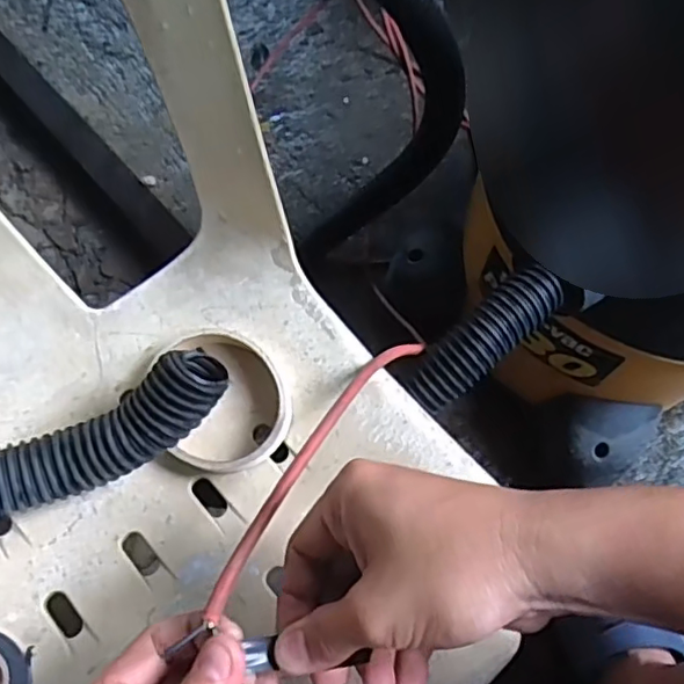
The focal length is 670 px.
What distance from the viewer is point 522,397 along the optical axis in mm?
719

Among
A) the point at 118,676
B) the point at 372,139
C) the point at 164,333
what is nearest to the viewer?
the point at 118,676

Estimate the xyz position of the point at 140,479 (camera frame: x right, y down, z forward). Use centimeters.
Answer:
(-12.7, 8.7, 42.6)

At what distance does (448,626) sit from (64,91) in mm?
959

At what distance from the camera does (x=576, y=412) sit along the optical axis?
2.216 feet

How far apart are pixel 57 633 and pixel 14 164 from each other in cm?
80.9

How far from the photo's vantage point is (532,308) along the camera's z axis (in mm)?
471

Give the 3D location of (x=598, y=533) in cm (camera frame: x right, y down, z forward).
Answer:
(9.2, 6.8, 23.6)

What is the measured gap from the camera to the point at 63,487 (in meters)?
0.387

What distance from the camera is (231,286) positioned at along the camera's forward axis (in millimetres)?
459

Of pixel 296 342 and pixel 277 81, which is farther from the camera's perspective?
pixel 277 81

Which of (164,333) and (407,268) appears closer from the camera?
(164,333)

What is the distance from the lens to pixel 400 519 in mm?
269

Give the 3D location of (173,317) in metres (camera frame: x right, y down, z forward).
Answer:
(-0.115, -0.017, 0.460)

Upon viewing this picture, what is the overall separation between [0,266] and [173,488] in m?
0.175

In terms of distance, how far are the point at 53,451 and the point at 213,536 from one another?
0.350 ft

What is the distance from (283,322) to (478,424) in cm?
38.4

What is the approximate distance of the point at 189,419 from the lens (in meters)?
0.386

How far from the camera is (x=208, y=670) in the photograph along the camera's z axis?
0.928 ft

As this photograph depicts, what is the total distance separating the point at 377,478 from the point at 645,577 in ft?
0.369

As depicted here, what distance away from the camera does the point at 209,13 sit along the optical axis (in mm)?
334

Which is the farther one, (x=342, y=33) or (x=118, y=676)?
(x=342, y=33)

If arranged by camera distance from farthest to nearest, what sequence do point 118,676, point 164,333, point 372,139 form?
point 372,139 > point 164,333 > point 118,676
